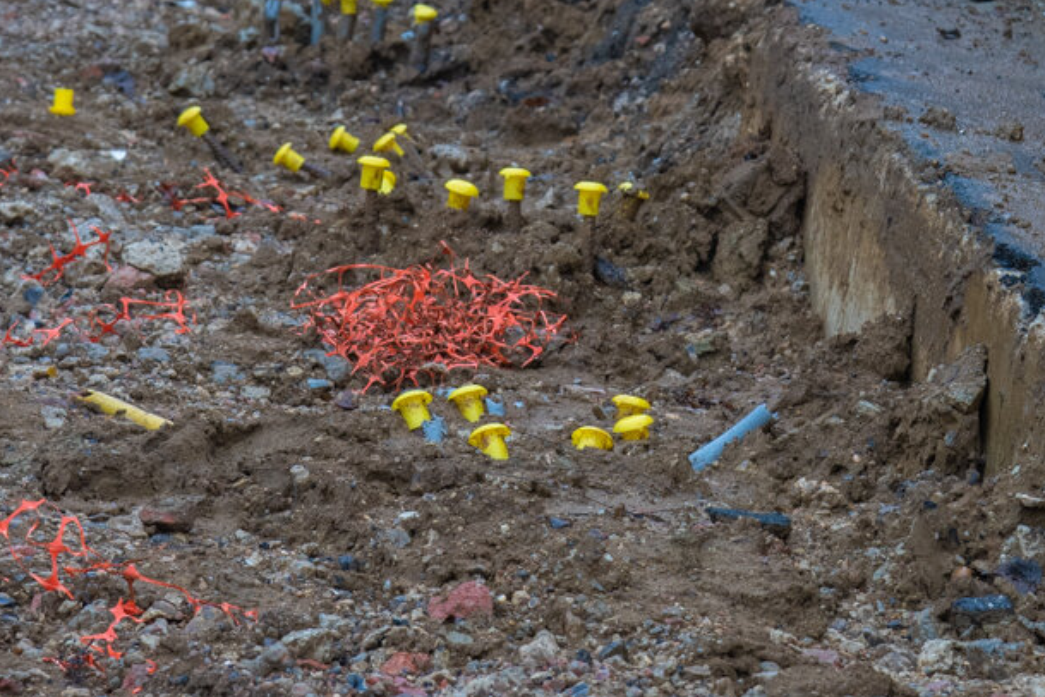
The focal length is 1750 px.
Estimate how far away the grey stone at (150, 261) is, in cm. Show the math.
Edge pixels: (122, 260), (187, 260)
Real size ~ 17.2 cm
Apparent size = 187 - 122 = 65 px
Depth = focal length * real size / apparent size = 1750 * 17.2 / 65 = 463.1 cm
